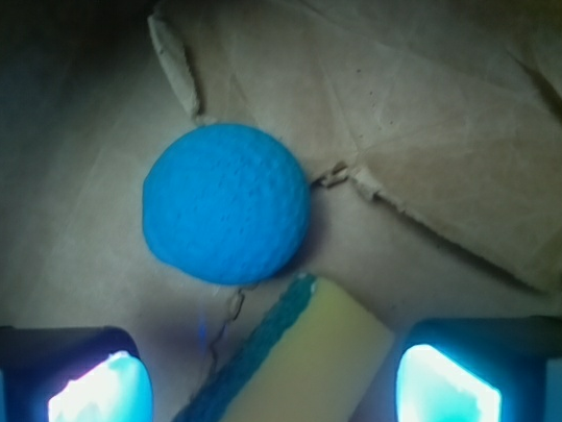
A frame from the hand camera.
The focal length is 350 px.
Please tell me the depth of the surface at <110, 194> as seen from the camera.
The surface at <110, 194> sits about 107 millimetres away.
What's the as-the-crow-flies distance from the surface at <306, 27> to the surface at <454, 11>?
Best guess: 47 millimetres.
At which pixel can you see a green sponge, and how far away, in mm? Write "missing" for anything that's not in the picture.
<282, 376>, 75 millimetres
